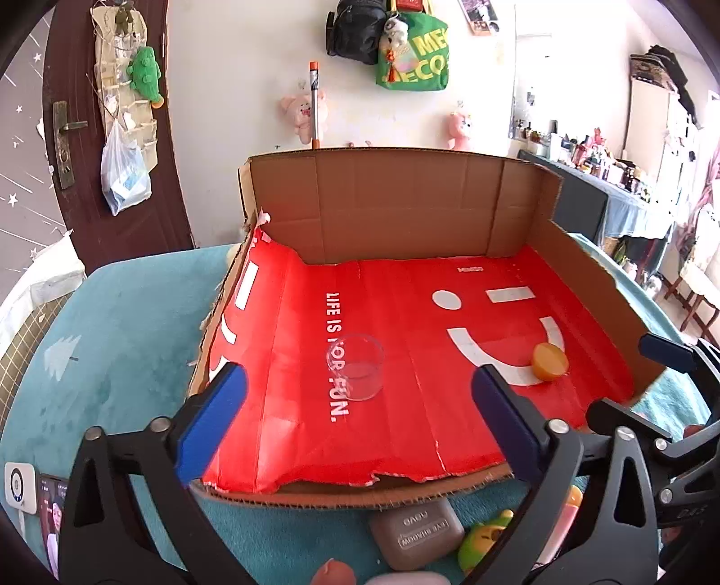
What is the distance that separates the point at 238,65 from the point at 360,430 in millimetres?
1377

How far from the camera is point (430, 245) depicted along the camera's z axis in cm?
33.1

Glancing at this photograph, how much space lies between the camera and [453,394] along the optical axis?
0.20 meters

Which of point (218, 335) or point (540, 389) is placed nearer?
point (218, 335)

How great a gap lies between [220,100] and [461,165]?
4.014ft

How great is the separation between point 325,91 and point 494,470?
4.377 ft

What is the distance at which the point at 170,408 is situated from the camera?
176 mm

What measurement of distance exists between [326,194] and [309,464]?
0.25 meters

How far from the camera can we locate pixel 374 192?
28.5cm

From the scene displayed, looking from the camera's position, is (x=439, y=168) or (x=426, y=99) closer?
(x=439, y=168)

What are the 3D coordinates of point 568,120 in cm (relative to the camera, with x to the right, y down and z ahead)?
(135.6, -107.2, 114.9)

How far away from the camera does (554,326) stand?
24.9 cm

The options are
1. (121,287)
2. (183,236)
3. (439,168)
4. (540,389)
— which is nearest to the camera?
(540,389)

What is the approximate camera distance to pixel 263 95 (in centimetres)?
96.6

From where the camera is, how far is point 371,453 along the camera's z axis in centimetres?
16.0

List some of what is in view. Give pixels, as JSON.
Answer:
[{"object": "grey case", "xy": [416, 533]}, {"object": "clear glass cup", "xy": [360, 371]}]

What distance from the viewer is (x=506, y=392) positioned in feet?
0.27

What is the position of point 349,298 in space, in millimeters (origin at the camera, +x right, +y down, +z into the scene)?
(-8, 11, 285)
